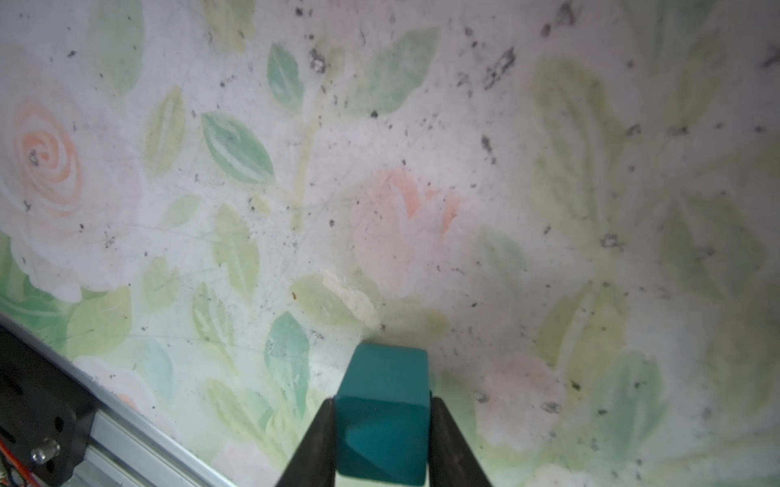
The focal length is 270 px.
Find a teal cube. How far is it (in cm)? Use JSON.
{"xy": [383, 396], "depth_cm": 8.6}
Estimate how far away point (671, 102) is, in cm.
8.0
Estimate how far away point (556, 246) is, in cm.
9.4
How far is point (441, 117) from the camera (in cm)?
9.3
